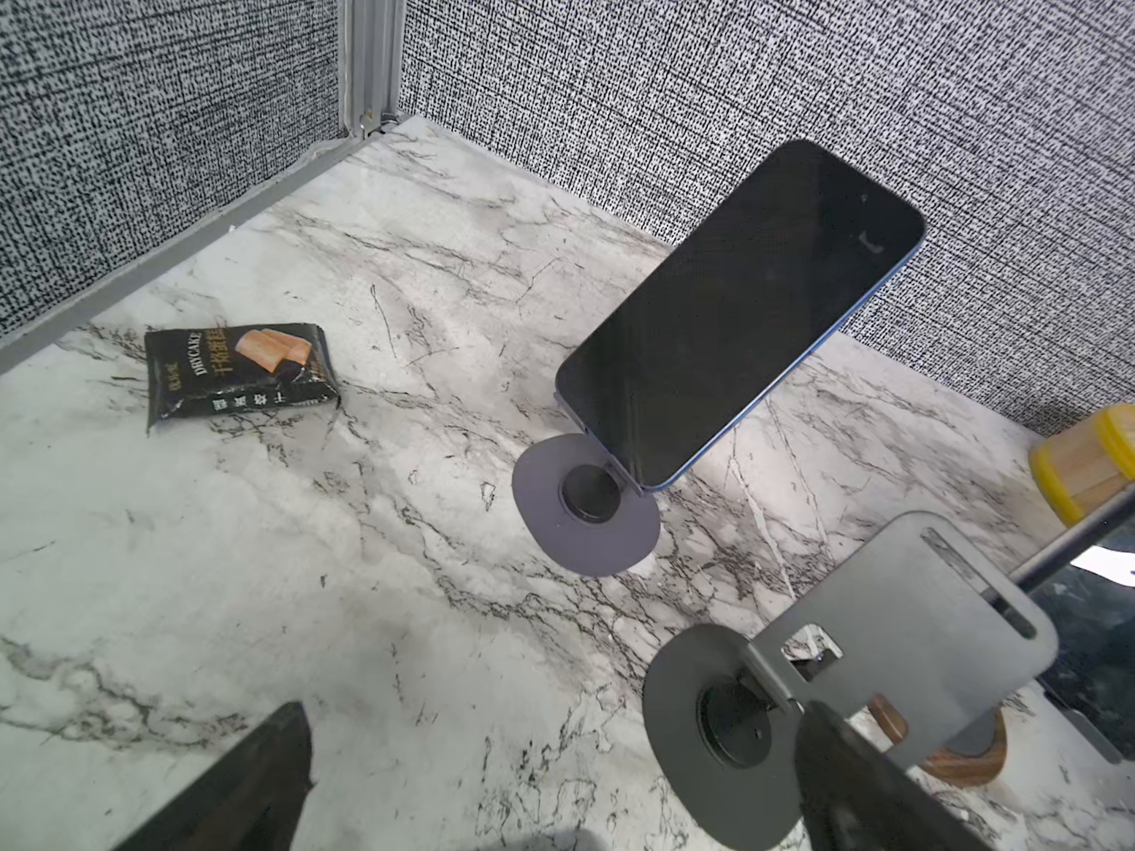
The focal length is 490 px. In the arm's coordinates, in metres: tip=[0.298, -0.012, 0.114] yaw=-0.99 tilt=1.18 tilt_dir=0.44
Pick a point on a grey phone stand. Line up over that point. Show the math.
Grey phone stand: at (941, 634)
Going straight down, the gripper lands at: (447, 795)
Gap right in the image ≈ 0.136 m
Gap up in the image ≈ 0.036 m
Image right, in the arm's axes = (cos(yaw), sin(yaw)) = (cos(-0.99), sin(-0.99)) = (0.549, -0.836)
Image up, in the arm's axes = (-sin(yaw), cos(yaw)) = (0.836, 0.549)
Move = gap right * image right + gap up * image up = 0.136 * (0.549, -0.836) + 0.036 * (0.836, 0.549) = (0.105, -0.094) m
Target = tip + move = (0.298, -0.012) + (0.105, -0.094) = (0.403, -0.106) m
Length of the move = sqrt(0.105^2 + (-0.094)^2) = 0.141 m
Lined up before the move (within 0.02 m)? 0.141 >= 0.02, so no
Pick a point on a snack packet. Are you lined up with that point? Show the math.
Snack packet: at (230, 369)
Going straight down, the gripper lands at: (447, 795)
Gap right in the image ≈ -0.120 m
Gap up in the image ≈ 0.142 m
Image right, in the arm's axes = (cos(yaw), sin(yaw)) = (cos(-0.99), sin(-0.99)) = (0.549, -0.836)
Image up, in the arm's axes = (-sin(yaw), cos(yaw)) = (0.836, 0.549)
Move = gap right * image right + gap up * image up = -0.120 * (0.549, -0.836) + 0.142 * (0.836, 0.549) = (0.053, 0.178) m
Target = tip + move = (0.298, -0.012) + (0.053, 0.178) = (0.351, 0.166) m
Length of the move = sqrt(0.053^2 + 0.178^2) = 0.186 m
Lined up (within 0.02 m)? 0.186 >= 0.02, so no
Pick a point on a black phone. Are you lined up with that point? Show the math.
Black phone: at (804, 242)
Going straight down, the gripper lands at: (447, 795)
Gap right in the image ≈ 0.096 m
Gap up in the image ≈ 0.162 m
Image right, in the arm's axes = (cos(yaw), sin(yaw)) = (cos(-0.99), sin(-0.99)) = (0.549, -0.836)
Image up, in the arm's axes = (-sin(yaw), cos(yaw)) = (0.836, 0.549)
Move = gap right * image right + gap up * image up = 0.096 * (0.549, -0.836) + 0.162 * (0.836, 0.549) = (0.188, 0.009) m
Target = tip + move = (0.298, -0.012) + (0.188, 0.009) = (0.486, -0.003) m
Length of the move = sqrt(0.188^2 + 0.009^2) = 0.188 m
Lined up (within 0.02 m)? 0.188 >= 0.02, so no
